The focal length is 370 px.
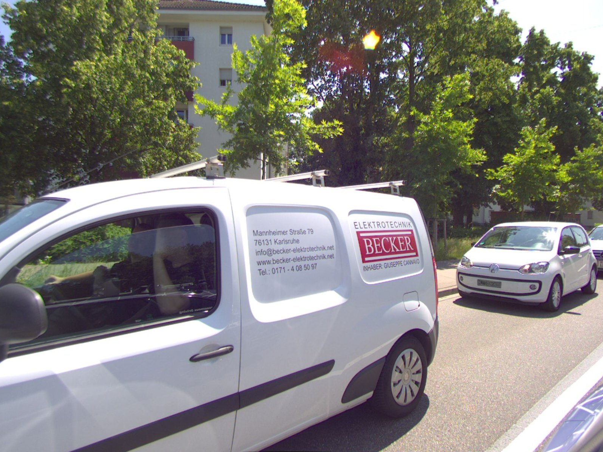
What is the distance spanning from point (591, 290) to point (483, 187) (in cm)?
1880

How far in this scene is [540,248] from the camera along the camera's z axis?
264 inches

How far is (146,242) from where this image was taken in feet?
5.70

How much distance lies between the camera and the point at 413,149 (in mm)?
13716

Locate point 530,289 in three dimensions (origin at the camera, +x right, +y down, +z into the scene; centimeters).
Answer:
(375, 101, 629)

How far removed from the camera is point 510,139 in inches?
951

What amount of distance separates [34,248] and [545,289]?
6982 mm

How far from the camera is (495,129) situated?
24.3 metres

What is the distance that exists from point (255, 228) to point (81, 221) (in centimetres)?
89

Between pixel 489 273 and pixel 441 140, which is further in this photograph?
pixel 441 140

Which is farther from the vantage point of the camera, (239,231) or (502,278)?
(502,278)

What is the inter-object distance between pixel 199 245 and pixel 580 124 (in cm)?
3810

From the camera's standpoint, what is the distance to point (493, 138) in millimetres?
24157

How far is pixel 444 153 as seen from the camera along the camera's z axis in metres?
12.9

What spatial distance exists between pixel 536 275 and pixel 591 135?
33.0m

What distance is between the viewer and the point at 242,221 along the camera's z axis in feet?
6.88

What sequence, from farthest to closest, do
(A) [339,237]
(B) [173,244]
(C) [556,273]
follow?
(C) [556,273]
(A) [339,237]
(B) [173,244]

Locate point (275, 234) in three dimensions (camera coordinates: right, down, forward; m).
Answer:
(-0.16, 0.05, 2.23)

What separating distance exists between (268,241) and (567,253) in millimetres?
6754

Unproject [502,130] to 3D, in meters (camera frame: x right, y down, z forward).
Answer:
(14.36, -6.65, 27.35)

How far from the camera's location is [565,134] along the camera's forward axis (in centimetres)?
3338

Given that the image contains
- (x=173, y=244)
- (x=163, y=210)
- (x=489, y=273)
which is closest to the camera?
(x=163, y=210)

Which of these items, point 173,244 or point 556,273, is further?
point 556,273
